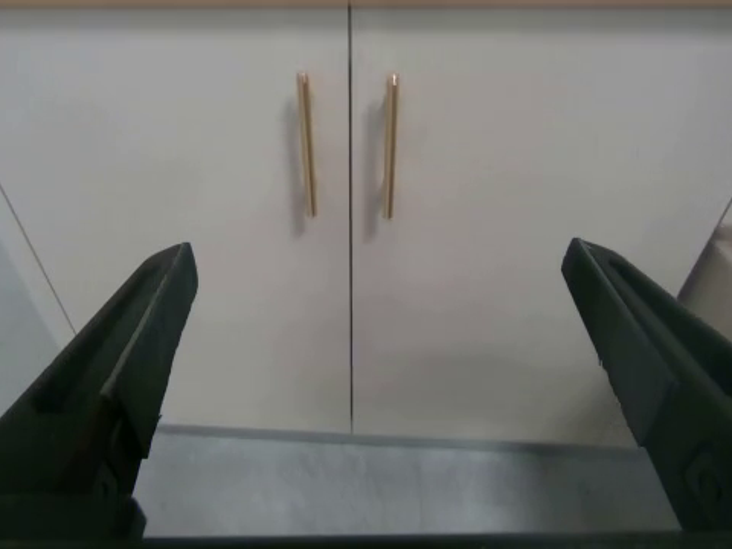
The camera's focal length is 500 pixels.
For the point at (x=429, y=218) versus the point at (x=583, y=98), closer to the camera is the point at (x=583, y=98).
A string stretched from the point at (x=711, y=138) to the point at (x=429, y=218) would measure 288 millimeters.
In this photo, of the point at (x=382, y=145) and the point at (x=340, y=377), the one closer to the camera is the point at (x=382, y=145).
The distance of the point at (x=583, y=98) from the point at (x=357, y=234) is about 270 millimeters.
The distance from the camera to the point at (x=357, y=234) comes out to 590 millimeters.
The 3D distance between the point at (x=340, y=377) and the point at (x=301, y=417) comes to 124 millimeters.
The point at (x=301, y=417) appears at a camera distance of 828 millimeters.
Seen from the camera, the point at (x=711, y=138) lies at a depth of 506 millimeters.
